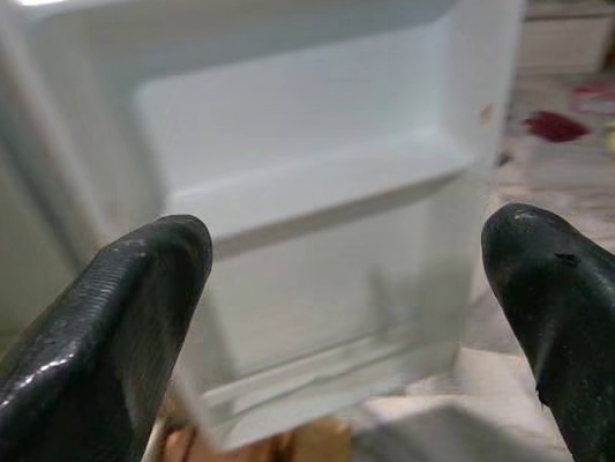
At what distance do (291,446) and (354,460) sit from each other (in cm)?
12.8

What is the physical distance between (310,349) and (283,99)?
372mm

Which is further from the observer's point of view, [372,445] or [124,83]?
[372,445]

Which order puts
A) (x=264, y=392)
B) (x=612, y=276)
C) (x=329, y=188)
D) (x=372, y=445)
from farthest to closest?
1. (x=372, y=445)
2. (x=264, y=392)
3. (x=329, y=188)
4. (x=612, y=276)

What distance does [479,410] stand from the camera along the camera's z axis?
0.905 m

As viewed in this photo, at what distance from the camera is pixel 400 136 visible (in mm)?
475

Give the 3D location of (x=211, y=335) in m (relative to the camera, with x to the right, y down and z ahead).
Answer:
(-0.113, 0.123, 0.562)

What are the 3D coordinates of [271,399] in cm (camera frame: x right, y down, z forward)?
(-5.1, 23.9, 67.9)

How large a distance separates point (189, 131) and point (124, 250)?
1.124ft

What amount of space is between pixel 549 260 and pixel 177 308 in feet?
0.218

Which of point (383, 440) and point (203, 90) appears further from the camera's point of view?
point (383, 440)

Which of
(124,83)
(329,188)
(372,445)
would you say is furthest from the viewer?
(372,445)

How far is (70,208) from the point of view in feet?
1.327

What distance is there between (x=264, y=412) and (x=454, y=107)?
49.3cm

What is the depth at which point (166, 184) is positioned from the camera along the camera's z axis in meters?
0.424

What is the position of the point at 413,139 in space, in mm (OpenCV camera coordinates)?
(110, -95, 479)

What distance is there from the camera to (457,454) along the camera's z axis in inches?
33.81

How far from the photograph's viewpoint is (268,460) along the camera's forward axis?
31.46 inches

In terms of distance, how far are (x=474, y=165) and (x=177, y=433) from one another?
51.9 centimetres

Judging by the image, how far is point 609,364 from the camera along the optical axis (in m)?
0.064

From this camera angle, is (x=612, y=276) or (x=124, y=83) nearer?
(x=612, y=276)

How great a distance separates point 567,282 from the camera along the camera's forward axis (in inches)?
2.90

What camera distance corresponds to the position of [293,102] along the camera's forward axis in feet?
1.353
